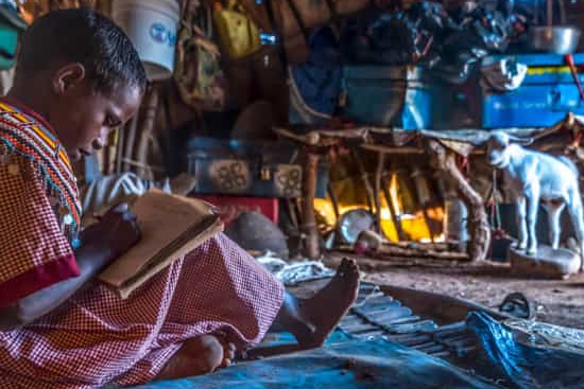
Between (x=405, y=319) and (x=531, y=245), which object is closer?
(x=405, y=319)

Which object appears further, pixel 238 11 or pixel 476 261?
pixel 238 11

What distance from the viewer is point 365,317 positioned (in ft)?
7.39

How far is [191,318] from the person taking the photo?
63.1 inches

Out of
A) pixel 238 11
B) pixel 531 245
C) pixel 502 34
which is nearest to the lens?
pixel 531 245

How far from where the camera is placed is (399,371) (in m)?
1.49

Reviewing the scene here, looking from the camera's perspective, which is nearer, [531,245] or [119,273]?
[119,273]

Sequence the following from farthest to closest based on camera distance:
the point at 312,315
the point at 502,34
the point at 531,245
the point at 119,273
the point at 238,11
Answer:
the point at 238,11, the point at 502,34, the point at 531,245, the point at 312,315, the point at 119,273

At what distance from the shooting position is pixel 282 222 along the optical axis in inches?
307

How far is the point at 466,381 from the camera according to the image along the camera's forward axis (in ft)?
4.62

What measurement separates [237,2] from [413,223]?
405 cm

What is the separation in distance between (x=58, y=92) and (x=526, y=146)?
18.0 ft

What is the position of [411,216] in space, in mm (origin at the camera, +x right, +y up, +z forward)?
(1816, -338, 8659)

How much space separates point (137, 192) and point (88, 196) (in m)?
0.34

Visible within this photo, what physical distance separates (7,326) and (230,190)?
628cm

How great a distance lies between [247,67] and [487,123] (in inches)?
145

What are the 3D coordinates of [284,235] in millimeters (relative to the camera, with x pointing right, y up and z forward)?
(-71, -461, 6504)

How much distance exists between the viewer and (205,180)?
24.2 ft

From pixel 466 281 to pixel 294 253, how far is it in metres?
2.25

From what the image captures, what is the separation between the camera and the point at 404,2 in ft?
25.6

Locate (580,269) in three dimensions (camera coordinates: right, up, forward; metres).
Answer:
(2.82, -0.74, 5.42)

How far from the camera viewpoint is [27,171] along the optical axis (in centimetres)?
119

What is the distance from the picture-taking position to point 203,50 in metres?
7.72
